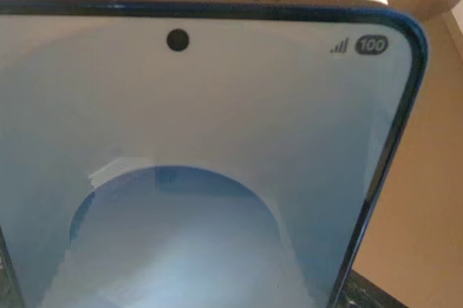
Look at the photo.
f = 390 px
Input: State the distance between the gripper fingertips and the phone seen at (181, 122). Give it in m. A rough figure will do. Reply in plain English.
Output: That's about 0.05 m.
